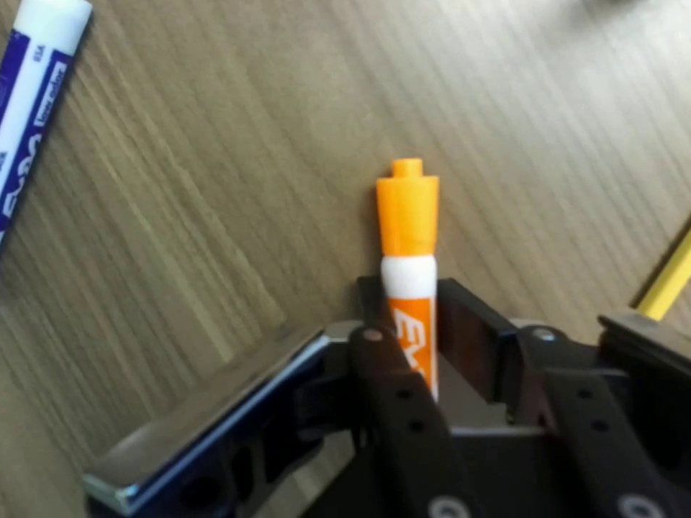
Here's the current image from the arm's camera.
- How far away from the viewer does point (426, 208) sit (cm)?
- ~15.5 cm
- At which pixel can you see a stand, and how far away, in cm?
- No stand visible
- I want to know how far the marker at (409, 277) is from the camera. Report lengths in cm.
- ~15.7 cm
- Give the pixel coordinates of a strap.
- No strap in view
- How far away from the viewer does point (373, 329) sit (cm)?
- ~13.1 cm
